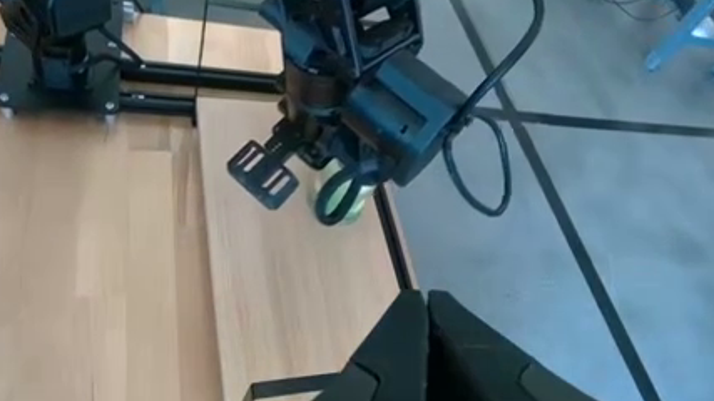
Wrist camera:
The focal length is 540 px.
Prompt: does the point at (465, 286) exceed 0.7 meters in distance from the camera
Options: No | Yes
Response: Yes

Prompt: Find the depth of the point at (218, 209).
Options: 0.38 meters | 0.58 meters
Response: 0.58 meters

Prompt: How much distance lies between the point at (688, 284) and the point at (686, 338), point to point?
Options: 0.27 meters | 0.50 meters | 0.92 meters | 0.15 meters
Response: 0.27 meters

